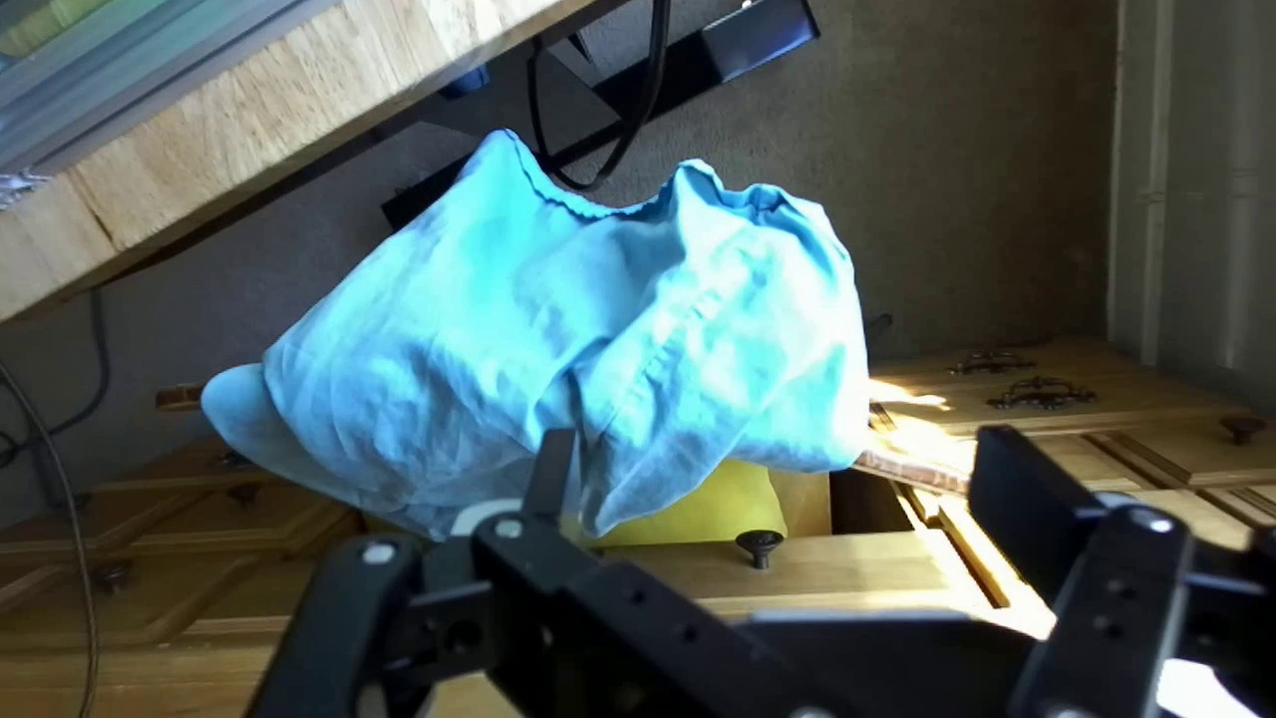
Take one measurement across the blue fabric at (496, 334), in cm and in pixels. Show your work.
Actual span ≈ 26.7 cm
Edges: (285, 332), (865, 339)
Span in pixels = √((865 - 285)² + (339 - 332)²) = 580 px
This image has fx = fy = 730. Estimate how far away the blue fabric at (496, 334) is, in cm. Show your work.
Distance = focal length · actual span / span in pixels = 730 · 26.7 / 580 = 33.6 cm
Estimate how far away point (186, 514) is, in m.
0.711
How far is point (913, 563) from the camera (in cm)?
46.3
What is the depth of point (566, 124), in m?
1.026
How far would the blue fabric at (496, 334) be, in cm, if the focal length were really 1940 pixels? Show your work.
Distance = focal length · actual span / span in pixels = 1940 · 26.7 / 580 = 89.3 cm
